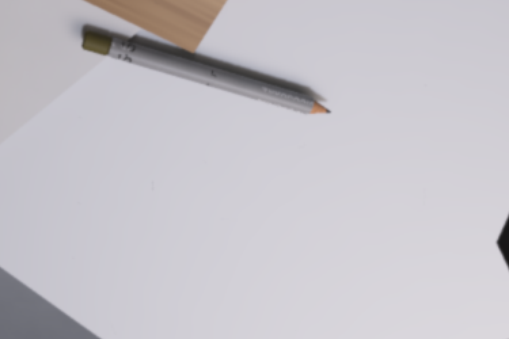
Q: How far does the TCP still need to travel forward to reach the level of the pen seen at x=200, y=73?
A: 137 millimetres in the pointing direction.
Q: Relative to the gripper, how far over to the left or right is the pen seen at x=200, y=73?
A: 5 millimetres left, approximately.
Q: gripper pushed 100 millimetres where it points... still short of the surface at x=173, y=275? Yes or no?
A: Yes.
Q: How far to go forward till I'm level with the surface at x=390, y=125?
A: Close to 147 millimetres.
Q: Please say if the surface at x=390, y=125 is on the left or right of the tool.
A: The answer is right.
Q: How far is the surface at x=173, y=275 laterally from where the fingertips are?
A: Just about 23 millimetres left.
